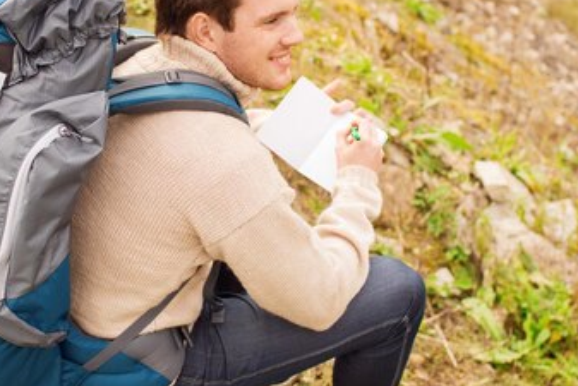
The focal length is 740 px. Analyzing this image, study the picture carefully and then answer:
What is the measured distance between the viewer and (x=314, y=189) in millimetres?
4753

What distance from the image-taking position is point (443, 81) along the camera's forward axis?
7347 millimetres

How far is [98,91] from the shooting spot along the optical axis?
2026mm

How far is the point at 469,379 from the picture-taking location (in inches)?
165

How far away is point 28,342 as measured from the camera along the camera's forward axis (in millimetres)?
2086

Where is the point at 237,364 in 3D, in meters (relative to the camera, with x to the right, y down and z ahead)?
(-0.18, 0.60, 2.63)

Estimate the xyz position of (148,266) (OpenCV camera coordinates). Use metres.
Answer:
(-0.42, 0.22, 2.25)

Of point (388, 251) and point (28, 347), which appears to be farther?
point (388, 251)

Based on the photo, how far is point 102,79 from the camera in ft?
6.84

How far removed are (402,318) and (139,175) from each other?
120 cm

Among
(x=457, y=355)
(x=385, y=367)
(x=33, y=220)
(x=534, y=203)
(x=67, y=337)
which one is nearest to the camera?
(x=33, y=220)

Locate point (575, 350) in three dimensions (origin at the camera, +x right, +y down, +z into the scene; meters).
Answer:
(1.75, 0.96, 4.62)

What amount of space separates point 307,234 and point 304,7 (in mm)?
4570

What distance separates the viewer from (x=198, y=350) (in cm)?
258

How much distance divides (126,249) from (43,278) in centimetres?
28

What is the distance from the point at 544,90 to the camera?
368 inches

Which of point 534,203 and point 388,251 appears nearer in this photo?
point 388,251

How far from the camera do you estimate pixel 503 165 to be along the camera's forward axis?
5621mm

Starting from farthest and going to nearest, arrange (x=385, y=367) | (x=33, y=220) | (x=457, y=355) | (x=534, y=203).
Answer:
(x=534, y=203), (x=457, y=355), (x=385, y=367), (x=33, y=220)

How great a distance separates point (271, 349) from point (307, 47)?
359 cm

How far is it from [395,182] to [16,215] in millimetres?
3473

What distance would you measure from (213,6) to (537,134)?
6.14 metres

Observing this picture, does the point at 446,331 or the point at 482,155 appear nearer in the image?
the point at 446,331
